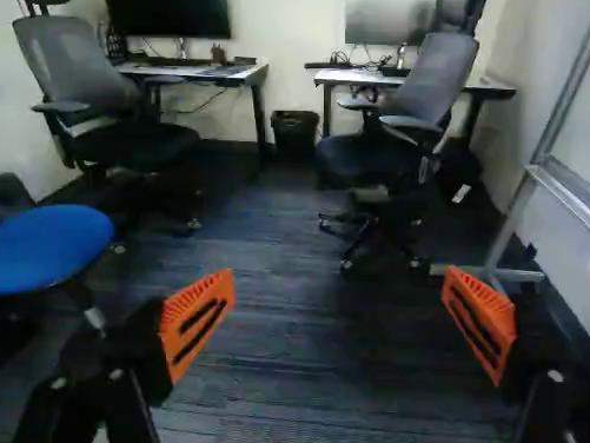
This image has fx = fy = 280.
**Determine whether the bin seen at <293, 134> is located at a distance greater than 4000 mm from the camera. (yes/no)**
No

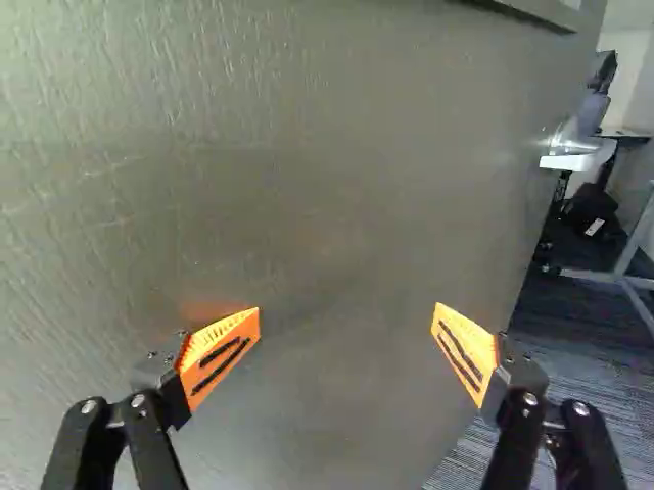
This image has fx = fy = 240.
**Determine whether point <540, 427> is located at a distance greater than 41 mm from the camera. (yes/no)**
Yes

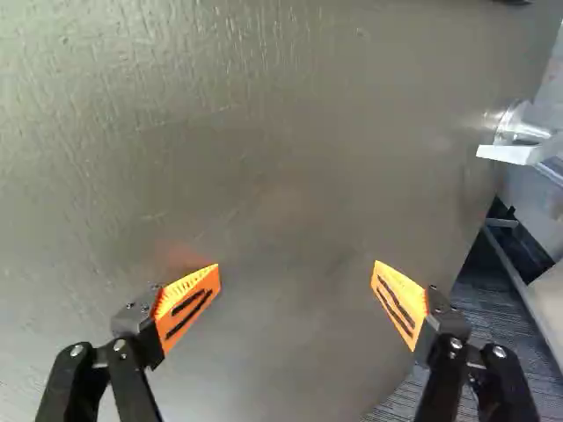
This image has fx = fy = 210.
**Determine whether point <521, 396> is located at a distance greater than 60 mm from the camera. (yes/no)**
Yes

